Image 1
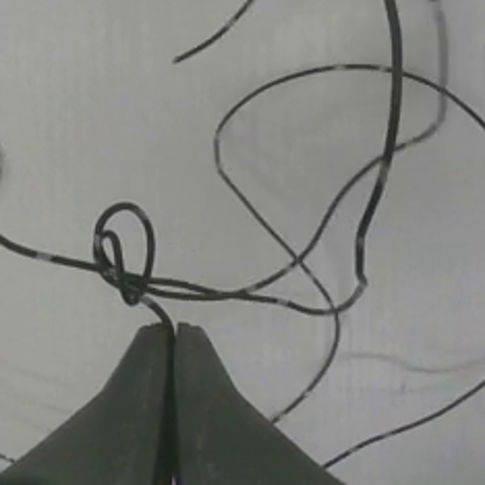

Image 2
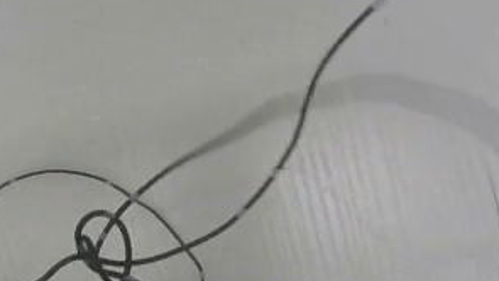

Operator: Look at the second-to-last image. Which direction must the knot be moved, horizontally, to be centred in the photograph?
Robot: right
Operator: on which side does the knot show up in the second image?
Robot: left
